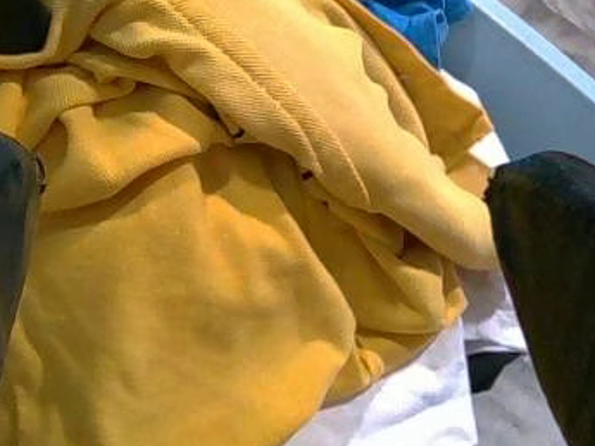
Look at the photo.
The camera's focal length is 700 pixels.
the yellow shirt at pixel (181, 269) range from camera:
21.3 cm
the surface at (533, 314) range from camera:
9.7 cm
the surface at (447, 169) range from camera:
33.7 cm
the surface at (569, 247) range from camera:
8.6 cm
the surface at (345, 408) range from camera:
27.5 cm
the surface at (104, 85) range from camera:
20.5 cm
